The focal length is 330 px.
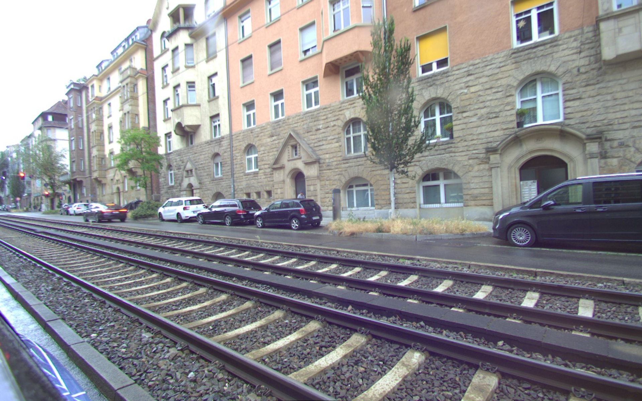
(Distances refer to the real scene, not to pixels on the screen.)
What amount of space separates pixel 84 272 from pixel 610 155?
652 inches

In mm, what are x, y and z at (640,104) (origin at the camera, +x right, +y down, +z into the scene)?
(10848, -3074, 11149)

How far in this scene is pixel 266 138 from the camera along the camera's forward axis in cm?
2351

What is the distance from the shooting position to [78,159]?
5068cm

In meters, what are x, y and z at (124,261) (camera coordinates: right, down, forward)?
(-5.00, 1.59, 8.71)

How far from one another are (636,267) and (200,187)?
92.4 ft

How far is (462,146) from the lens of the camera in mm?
14884

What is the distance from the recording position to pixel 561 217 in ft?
28.7

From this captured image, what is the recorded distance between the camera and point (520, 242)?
9433 mm

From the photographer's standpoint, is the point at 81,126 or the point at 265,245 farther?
the point at 81,126

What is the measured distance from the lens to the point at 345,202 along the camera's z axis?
1966 centimetres

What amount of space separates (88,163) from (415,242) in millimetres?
54793

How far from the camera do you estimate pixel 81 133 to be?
51.2m

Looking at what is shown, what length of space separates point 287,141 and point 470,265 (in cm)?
1299

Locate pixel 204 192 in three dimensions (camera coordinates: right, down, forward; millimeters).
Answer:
(-9690, -559, 28987)

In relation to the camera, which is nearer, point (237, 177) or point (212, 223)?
point (212, 223)

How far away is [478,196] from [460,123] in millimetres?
3292

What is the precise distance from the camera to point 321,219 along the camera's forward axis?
53.9 feet

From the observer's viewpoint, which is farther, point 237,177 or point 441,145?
point 237,177

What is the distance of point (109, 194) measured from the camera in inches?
1748

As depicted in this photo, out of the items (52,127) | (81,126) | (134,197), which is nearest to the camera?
(134,197)

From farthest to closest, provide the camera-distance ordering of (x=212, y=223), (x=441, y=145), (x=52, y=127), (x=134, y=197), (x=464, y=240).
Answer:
(x=52, y=127), (x=134, y=197), (x=212, y=223), (x=441, y=145), (x=464, y=240)

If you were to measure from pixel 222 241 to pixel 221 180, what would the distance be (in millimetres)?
16320
